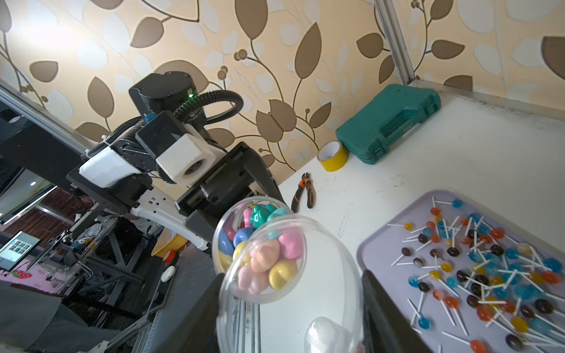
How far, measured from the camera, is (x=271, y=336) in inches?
16.85

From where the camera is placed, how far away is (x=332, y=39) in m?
0.637

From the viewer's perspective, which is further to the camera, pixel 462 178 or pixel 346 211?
pixel 346 211

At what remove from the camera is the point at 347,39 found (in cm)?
64.2

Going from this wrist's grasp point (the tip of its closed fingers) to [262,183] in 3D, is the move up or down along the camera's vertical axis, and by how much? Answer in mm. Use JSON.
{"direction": "up", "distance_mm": 40}

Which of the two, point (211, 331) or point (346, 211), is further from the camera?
point (346, 211)

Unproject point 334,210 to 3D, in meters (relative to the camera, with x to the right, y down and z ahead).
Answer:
(0.127, 0.095, 0.530)

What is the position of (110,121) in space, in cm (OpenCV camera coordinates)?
(-60.2, -16.4, 67.2)

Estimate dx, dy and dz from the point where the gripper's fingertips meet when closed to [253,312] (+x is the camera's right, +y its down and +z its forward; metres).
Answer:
(-0.086, 0.275, 0.400)

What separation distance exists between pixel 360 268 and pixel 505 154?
13.01 inches

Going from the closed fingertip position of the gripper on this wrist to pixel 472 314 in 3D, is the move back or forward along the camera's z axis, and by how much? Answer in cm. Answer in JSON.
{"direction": "forward", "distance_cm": 17.0}

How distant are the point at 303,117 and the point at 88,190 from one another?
61.3 centimetres

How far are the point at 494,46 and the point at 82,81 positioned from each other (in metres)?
1.066

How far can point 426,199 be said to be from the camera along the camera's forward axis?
1.293 ft

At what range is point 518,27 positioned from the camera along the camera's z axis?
0.339 m

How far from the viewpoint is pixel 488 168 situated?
36.4 cm

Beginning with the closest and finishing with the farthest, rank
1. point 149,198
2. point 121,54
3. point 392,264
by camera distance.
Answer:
point 392,264 < point 149,198 < point 121,54

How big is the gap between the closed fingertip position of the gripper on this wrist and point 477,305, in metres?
0.324

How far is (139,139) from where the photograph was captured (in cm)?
15.5

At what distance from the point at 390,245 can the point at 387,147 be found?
0.249 metres

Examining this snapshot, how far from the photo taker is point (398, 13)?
0.550 metres

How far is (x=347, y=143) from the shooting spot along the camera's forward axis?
1.930 ft

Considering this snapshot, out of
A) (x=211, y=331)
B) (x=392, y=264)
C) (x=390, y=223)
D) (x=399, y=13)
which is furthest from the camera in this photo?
(x=399, y=13)

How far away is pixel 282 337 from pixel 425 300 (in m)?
0.282

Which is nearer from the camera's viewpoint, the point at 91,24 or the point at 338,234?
the point at 338,234

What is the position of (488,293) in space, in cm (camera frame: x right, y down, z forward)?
(26.9, 15.1, 26.4)

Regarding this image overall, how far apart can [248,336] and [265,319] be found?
5.7cm
